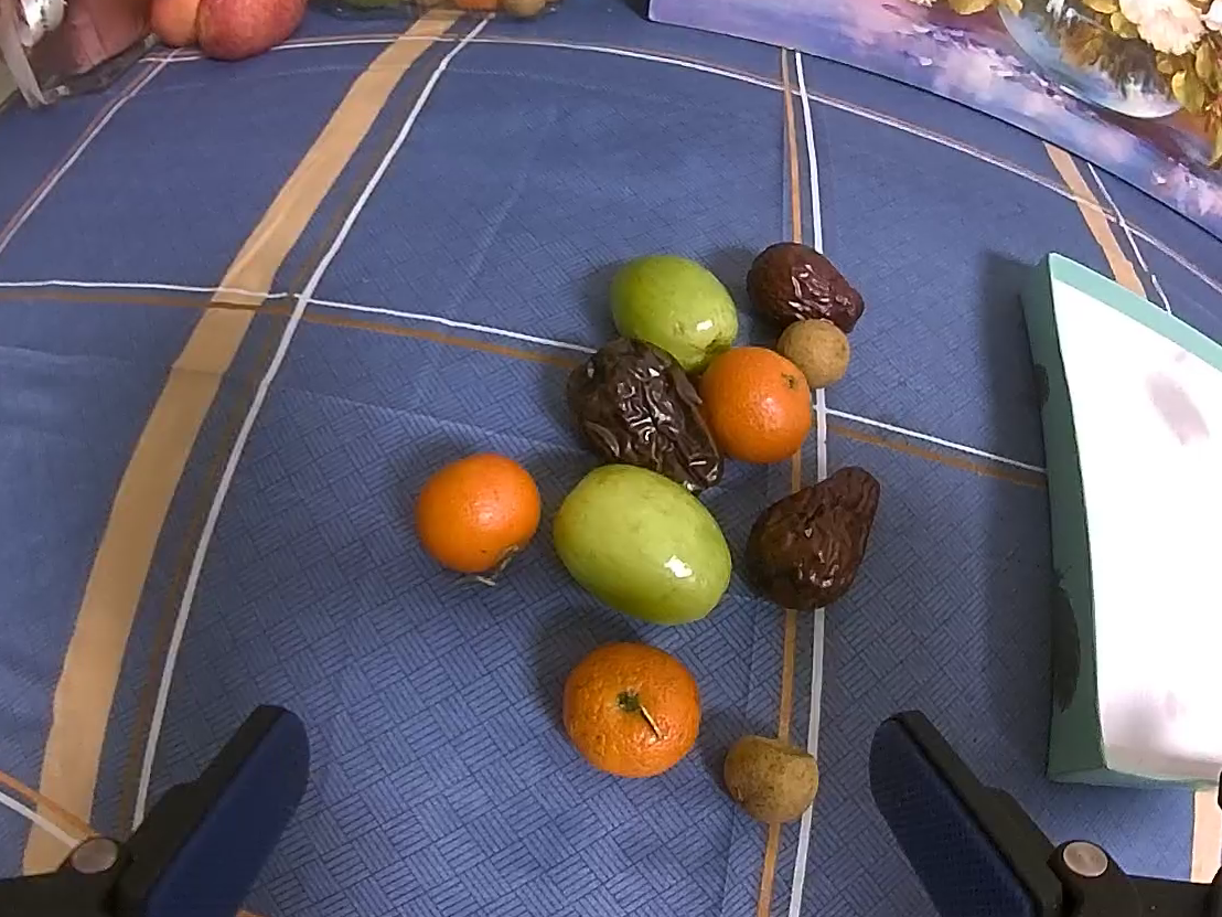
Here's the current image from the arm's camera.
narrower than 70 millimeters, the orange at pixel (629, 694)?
yes
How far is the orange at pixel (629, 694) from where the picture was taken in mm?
164
